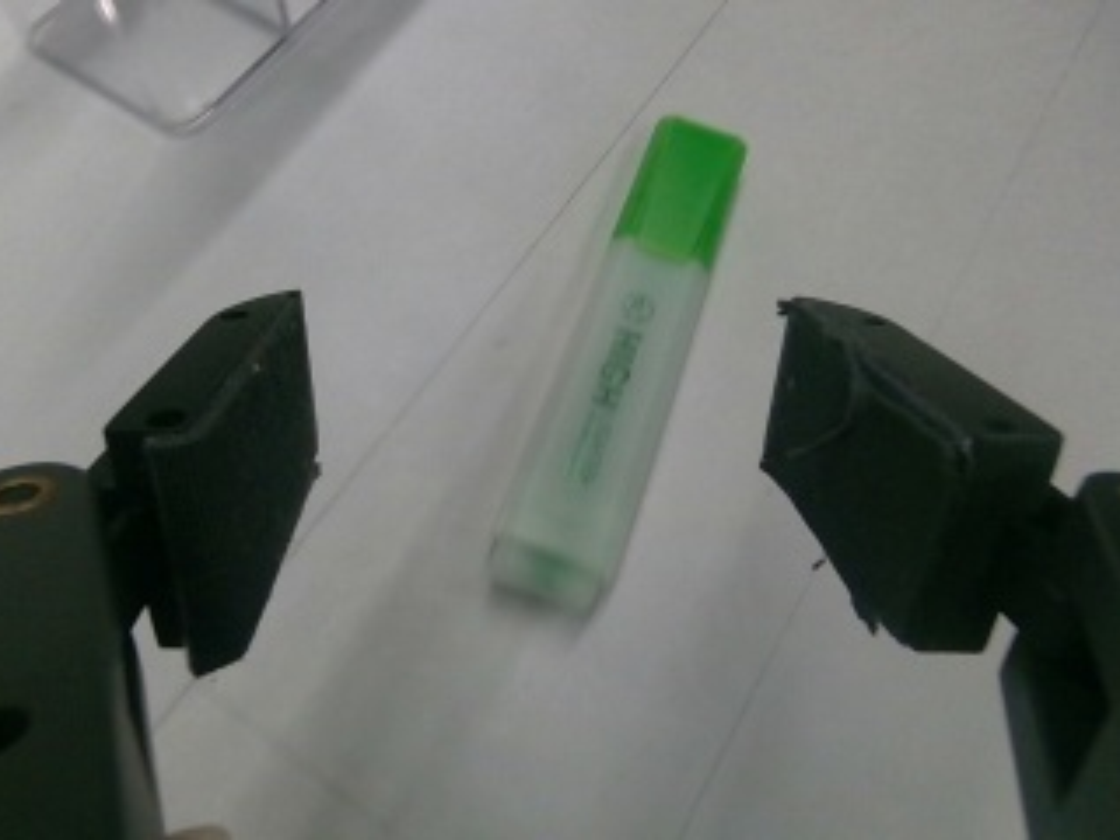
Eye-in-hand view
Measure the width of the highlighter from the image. 2.6 cm
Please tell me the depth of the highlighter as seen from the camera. 16.1 cm
